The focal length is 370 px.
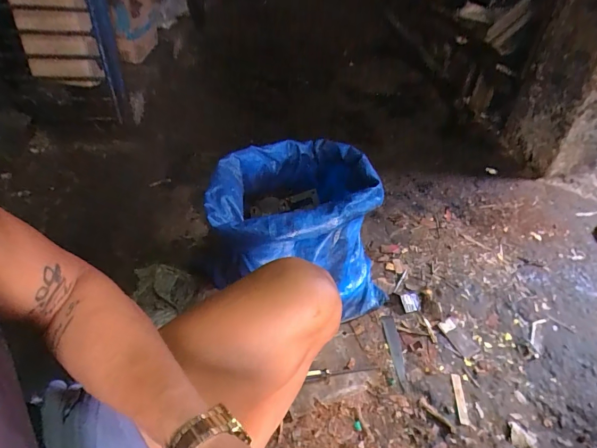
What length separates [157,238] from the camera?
1.218 meters

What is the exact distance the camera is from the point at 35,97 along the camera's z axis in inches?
58.13

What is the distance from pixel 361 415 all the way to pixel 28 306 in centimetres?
65.5

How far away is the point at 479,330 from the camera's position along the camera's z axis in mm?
923

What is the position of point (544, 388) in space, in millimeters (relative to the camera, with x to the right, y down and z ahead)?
(543, 362, 816)

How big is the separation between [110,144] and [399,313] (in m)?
1.310

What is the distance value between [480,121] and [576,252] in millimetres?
902

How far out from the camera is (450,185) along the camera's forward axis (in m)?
1.369

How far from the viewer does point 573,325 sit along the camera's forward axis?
93.7cm

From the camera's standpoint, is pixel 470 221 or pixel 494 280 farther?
pixel 470 221

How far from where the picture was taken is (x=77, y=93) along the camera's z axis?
148.4 centimetres

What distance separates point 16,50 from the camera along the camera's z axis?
4.806 ft

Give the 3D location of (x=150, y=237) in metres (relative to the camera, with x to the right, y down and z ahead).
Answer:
(-0.487, 0.043, 1.220)

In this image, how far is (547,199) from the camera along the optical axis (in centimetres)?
131.0

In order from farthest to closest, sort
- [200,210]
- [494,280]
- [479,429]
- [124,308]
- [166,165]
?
[166,165]
[200,210]
[494,280]
[479,429]
[124,308]

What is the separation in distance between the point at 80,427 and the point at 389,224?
1013 millimetres

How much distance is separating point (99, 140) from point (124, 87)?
0.802 ft

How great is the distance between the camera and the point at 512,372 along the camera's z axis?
84.0 centimetres

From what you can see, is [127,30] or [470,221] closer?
[470,221]

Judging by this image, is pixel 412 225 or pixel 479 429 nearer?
pixel 479 429

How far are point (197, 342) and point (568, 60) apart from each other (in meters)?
1.603

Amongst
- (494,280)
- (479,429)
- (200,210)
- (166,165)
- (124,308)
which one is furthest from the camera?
(166,165)

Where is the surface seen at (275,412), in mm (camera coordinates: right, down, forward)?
(-28, 230, 453)
